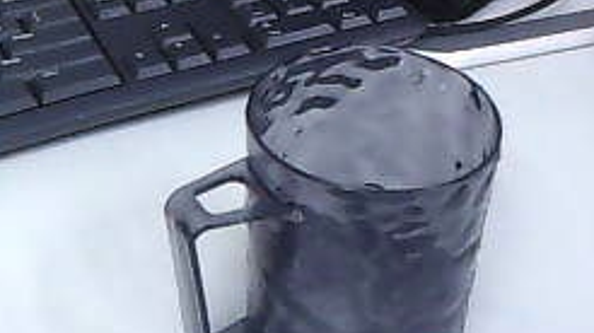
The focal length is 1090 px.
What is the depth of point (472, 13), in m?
0.559
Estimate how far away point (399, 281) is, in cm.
32.3
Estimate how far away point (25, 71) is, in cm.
48.8
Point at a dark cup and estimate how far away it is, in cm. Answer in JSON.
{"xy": [375, 141], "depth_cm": 39.0}
